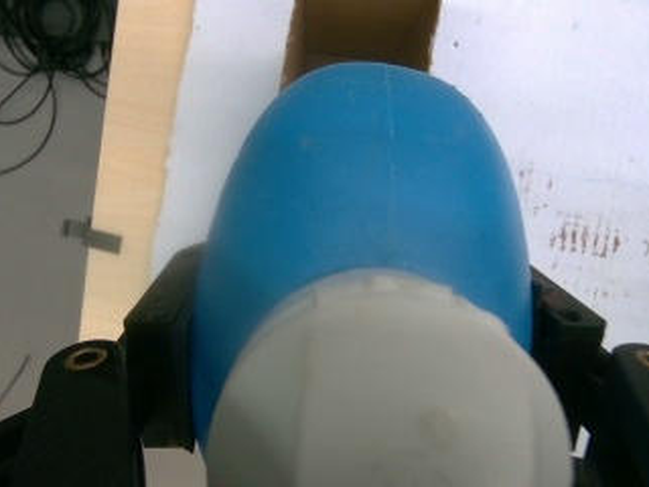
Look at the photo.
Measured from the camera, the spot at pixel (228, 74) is 18.5 inches away.
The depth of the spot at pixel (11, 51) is 43.1 inches.
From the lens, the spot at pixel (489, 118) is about 18.5 inches away.
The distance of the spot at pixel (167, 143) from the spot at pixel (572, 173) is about 17.2 inches.
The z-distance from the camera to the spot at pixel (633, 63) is 18.4 inches.
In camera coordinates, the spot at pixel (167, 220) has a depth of 19.1 inches.
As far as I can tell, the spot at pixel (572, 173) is 18.7 inches from the camera.
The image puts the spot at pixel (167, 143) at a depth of 19.0 inches.
